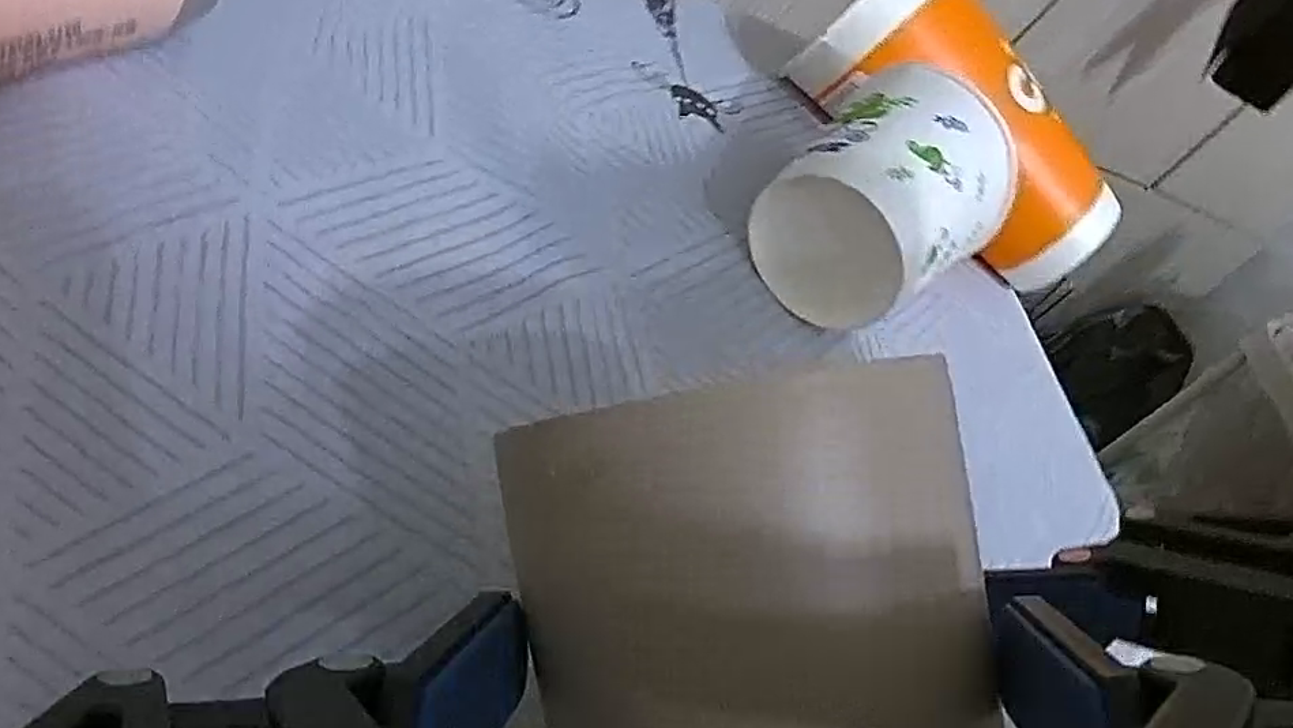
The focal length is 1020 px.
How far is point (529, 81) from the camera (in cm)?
29.4
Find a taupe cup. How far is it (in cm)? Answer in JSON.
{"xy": [748, 592], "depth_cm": 12.1}
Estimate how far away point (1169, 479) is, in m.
1.017
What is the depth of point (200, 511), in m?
0.164
